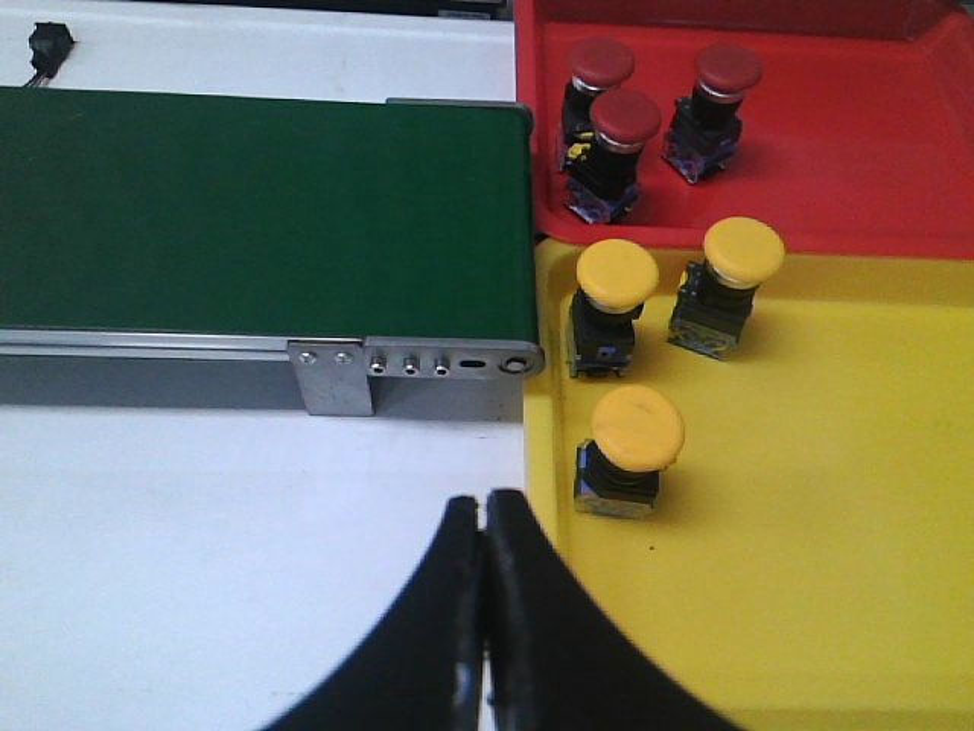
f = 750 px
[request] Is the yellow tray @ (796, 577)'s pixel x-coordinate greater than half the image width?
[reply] yes
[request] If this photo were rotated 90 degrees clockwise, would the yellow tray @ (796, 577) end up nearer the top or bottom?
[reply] bottom
